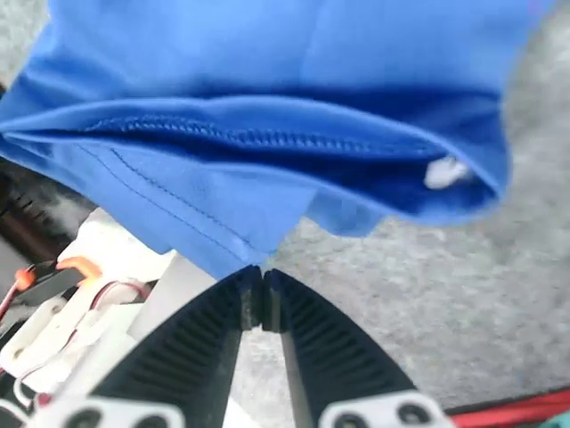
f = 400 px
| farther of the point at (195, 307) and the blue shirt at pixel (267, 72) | The blue shirt at pixel (267, 72) |
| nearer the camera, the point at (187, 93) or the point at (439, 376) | The point at (187, 93) |
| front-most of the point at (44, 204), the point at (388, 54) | The point at (388, 54) |
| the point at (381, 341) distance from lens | 23 centimetres |
